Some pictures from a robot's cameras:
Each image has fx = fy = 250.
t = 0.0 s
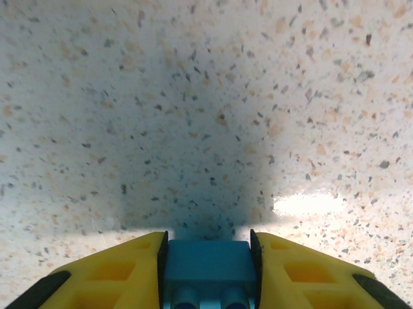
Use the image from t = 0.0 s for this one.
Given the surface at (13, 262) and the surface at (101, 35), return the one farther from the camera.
surface at (13, 262)
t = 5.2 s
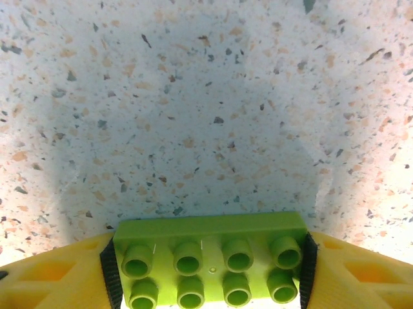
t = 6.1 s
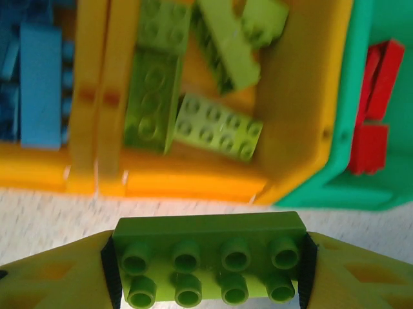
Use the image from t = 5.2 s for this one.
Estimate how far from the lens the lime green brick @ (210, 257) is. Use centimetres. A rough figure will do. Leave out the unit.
9
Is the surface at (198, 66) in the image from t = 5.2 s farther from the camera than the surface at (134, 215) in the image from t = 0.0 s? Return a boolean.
False
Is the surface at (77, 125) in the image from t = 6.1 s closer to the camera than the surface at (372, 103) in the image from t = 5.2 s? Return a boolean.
False
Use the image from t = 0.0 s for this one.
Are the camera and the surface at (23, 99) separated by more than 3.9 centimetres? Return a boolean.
True
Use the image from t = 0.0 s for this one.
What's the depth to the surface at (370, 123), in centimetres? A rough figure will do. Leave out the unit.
9
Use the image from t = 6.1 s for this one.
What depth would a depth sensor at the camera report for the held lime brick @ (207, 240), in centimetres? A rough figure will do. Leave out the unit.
8
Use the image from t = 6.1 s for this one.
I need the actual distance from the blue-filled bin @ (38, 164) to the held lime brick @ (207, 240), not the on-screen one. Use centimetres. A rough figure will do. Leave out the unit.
10
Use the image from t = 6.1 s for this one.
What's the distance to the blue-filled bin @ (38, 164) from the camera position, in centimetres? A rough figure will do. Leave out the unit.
13
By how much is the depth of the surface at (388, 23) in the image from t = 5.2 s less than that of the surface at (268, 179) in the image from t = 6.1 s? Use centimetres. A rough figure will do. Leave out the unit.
10
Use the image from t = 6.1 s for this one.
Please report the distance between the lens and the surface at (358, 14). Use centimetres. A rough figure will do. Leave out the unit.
13
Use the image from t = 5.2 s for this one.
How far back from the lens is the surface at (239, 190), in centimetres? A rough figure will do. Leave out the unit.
9
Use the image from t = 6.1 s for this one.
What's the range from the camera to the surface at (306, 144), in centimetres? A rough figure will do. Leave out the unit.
14
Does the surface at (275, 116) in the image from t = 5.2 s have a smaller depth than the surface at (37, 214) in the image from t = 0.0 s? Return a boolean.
True
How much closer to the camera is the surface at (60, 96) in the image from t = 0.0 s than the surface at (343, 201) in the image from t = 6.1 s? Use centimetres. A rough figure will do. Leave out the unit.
11
